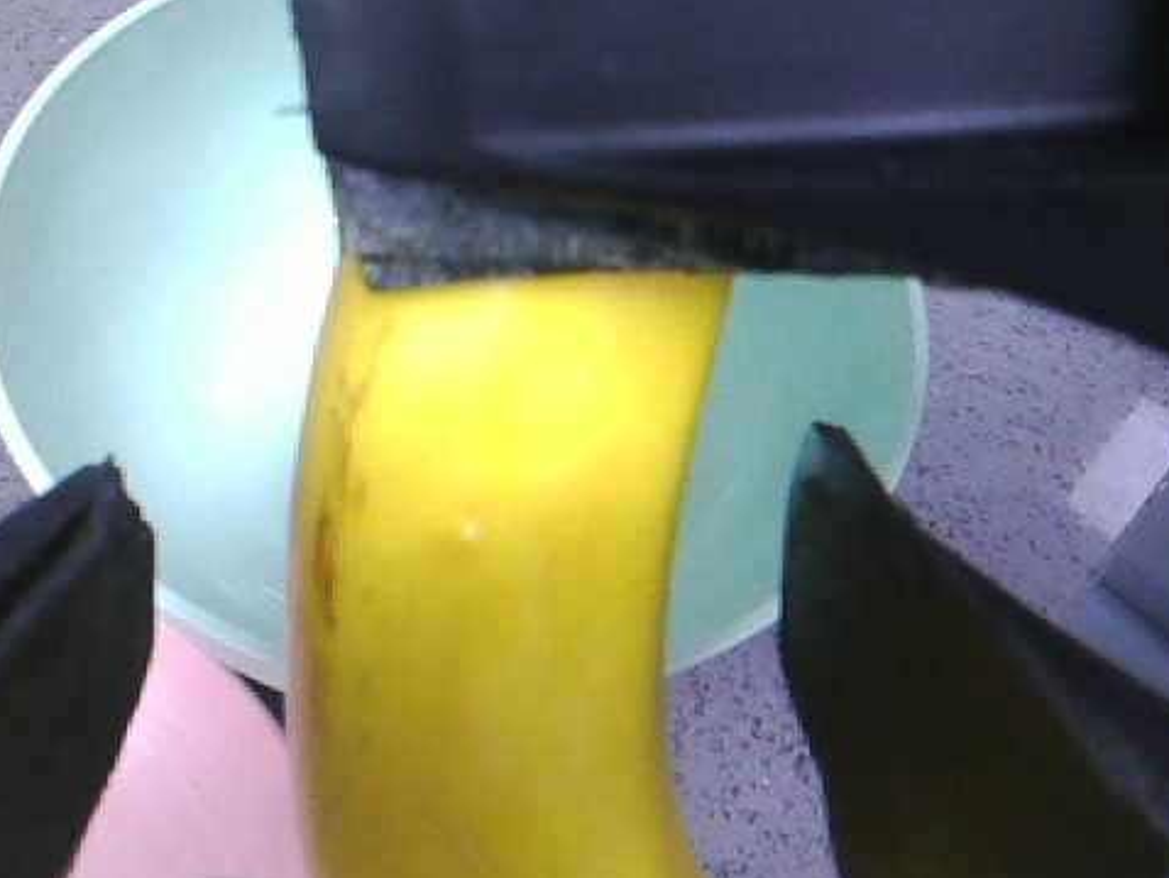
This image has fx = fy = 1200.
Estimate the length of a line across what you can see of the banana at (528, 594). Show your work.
Physical size ≈ 3.4 cm
Endpoints: (292, 594), (666, 594)
Size in pixels = 666 − 292 = 374 px
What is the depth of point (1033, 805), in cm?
7.9
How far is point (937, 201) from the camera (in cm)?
6.8
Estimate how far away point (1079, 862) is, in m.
0.074
